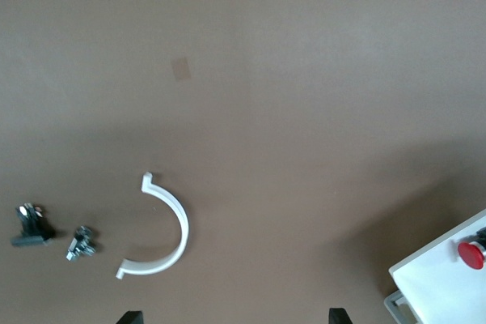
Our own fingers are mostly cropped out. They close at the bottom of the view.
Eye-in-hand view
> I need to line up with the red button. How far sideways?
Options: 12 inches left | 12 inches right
12 inches right
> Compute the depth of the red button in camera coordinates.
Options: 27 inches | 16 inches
16 inches
